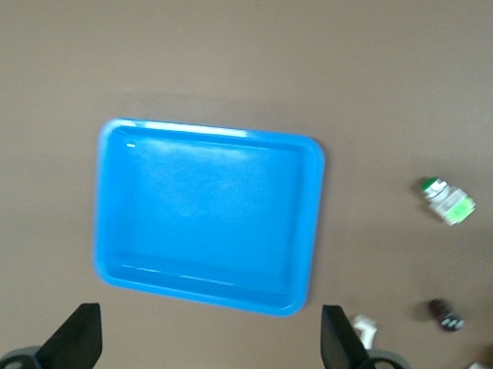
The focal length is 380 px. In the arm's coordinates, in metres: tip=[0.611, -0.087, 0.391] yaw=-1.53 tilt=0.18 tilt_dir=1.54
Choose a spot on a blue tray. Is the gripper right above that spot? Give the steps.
Blue tray: at (206, 209)
Going straight down, the gripper lands at: (277, 206)
Gap right in the image ≈ -0.107 m
Gap up in the image ≈ -0.006 m
Image right, in the arm's axes = (cos(yaw), sin(yaw)) = (cos(-1.53), sin(-1.53)) = (0.041, -0.999)
Image up, in the arm's axes = (-sin(yaw), cos(yaw)) = (0.999, 0.041)
Move = gap right · image right + gap up · image up = -0.107 · (0.041, -0.999) + (-0.006) · (0.999, 0.041) = (-0.010, 0.107) m
Target = tip + move = (0.611, -0.087) + (-0.010, 0.107) = (0.601, 0.020) m
Distance to move = √((-0.010)² + 0.107²) = 0.107 m
Lined up (within 0.02 m)? 0.107 ≥ 0.02, so no
